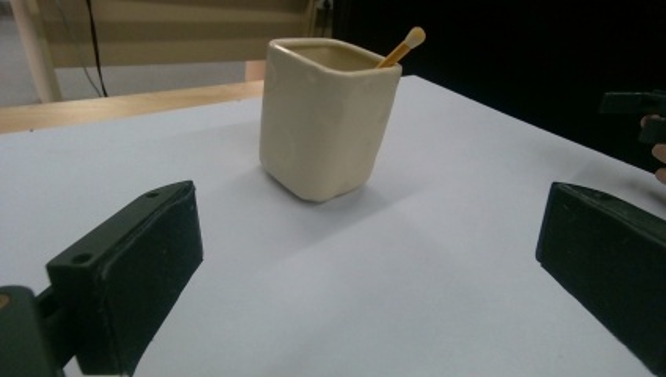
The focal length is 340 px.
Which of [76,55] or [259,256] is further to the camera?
[76,55]

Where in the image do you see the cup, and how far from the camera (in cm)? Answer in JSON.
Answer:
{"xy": [325, 118], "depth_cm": 22.8}

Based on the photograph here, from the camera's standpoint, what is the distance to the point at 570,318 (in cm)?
22.9

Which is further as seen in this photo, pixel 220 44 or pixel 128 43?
pixel 220 44

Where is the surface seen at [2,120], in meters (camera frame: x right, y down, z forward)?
(-0.307, -0.063, 0.314)

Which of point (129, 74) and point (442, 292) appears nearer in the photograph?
point (442, 292)

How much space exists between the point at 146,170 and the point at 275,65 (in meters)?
0.14

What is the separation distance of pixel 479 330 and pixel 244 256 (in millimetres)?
153

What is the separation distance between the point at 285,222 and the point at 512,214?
0.22 m

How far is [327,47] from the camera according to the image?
0.29 metres

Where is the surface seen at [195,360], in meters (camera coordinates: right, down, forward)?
(-0.066, 0.082, 0.162)

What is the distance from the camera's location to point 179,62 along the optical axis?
1.50 meters

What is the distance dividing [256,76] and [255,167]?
2120 mm

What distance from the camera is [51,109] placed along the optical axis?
1.162 feet

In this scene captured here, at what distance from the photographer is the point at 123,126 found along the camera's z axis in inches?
12.57

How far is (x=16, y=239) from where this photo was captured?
19.6 centimetres

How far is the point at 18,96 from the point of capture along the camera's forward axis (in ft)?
5.28

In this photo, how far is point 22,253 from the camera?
18.9 cm
